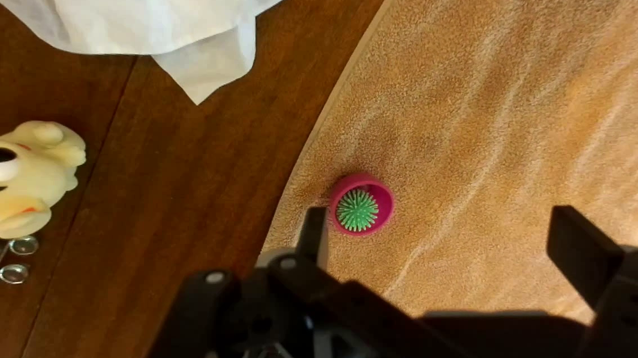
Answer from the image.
(1) Depth estimate for the pink bowl, please. Measure in mm.
Solution: roughly 363 millimeters
(2) Tell me if the green spiky ball is wider than 75 millimeters. Reply YES or NO.
Solution: NO
(3) How far from the camera would you say the green spiky ball is, in mm?
Solution: roughly 370 millimeters
